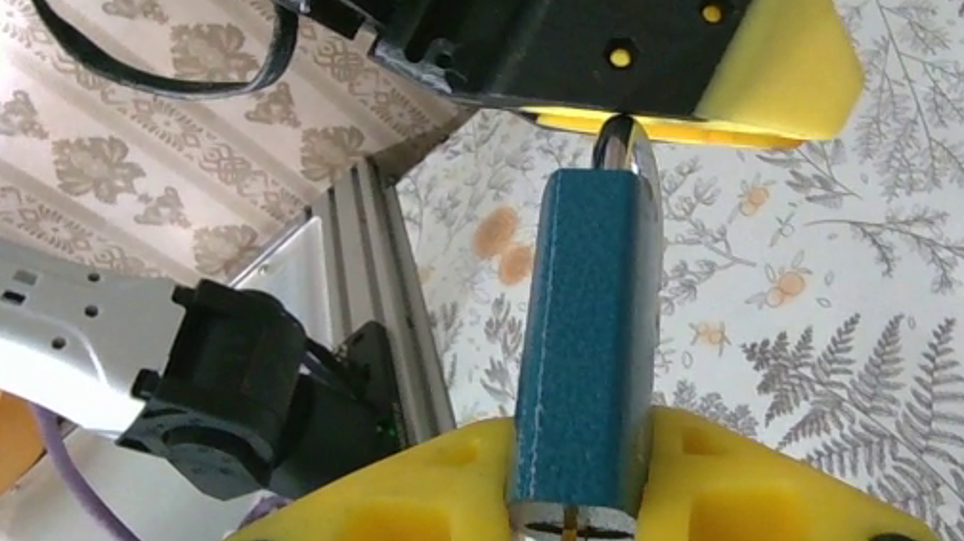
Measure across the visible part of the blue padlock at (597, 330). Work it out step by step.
Actual size ≈ 1.4 cm
Endpoints: (529, 324), (657, 336)
Size in pixels = √((657 - 529)² + (336 - 324)²) = 129 px
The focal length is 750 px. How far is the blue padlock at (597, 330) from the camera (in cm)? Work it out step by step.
Depth = focal length · actual size / size in pixels = 750 · 1.4 / 129 = 8.1 cm
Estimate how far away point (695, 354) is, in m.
0.358
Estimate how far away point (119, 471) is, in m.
0.626
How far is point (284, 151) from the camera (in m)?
0.677
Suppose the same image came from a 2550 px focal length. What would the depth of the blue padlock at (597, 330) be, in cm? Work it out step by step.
Depth = focal length · actual size / size in pixels = 2550 · 1.4 / 129 = 27.7 cm
